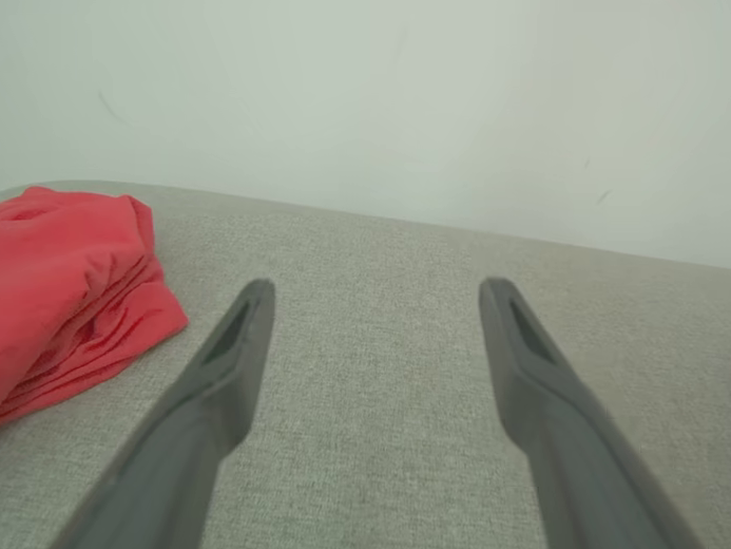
Tell me the distance from the viewpoint to the surface at (420, 338). Report lengths in centimeters. Roughly is fine.

28 centimetres

Depth of the surface at (138, 397) from the viewer, in centimeters? Roughly is fine.

23 centimetres

Along the viewing direction, how far away is the surface at (679, 222), in centimeters? Roughly is fine.

59 centimetres

What's the length of the vector from the surface at (138, 397) to the surface at (128, 304), in centimeters? Roughly is fine.

5 centimetres

Roughly how much farther back than the surface at (379, 522) is the surface at (55, 204), in centimeters? Roughly is fine.

12 centimetres

Is the surface at (128, 304) more distant from the camera than 40 centimetres? (Y/N)

N

is the surface at (730, 490) closer than 35 centimetres to the camera
(Y/N)

Y

What is the distance between the surface at (420, 338) and the surface at (55, 204), measured point to point, in centimeters? Roughly is fine.

24 centimetres

